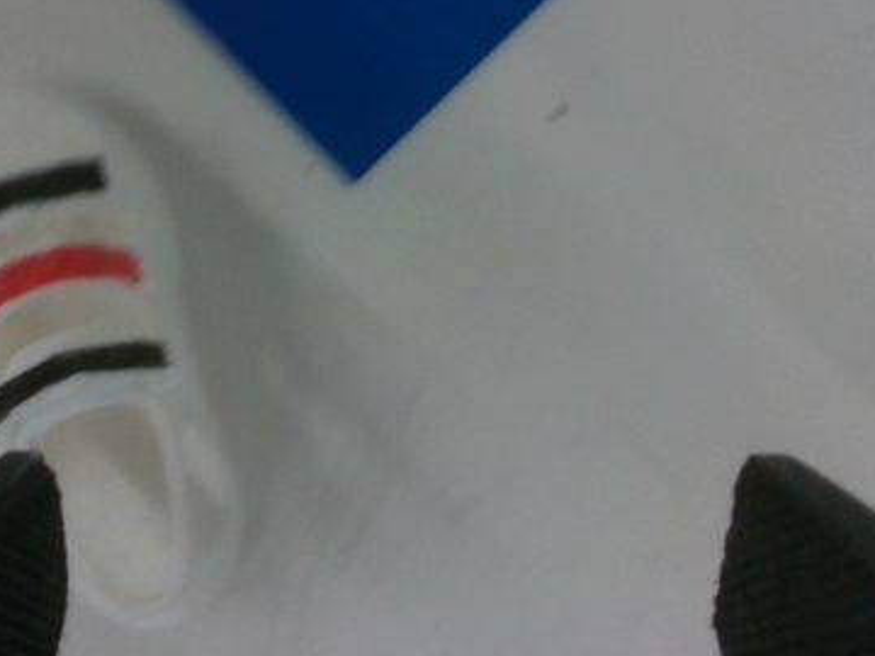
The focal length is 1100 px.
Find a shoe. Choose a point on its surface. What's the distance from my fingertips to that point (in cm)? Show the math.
Where the fingertips would meet: pixel (399, 528), depth ≈ 11.9 cm
Shoe: pixel (59, 358), depth ≈ 21.7 cm
Forward = object depth − fingertip depth = 21.7 − 11.9 = 9.8 cm
Right of the fingertips ≈ -6.2 cm
Down from the fingertips ≈ -0.7 cm
Straight-line distance = √(forward² + right² + down²) = √(9.8² + (-6.2)² + (-0.7)²) = 11.6 cm
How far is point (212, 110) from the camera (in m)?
0.273
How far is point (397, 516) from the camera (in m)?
0.277
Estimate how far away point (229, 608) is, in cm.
27.1
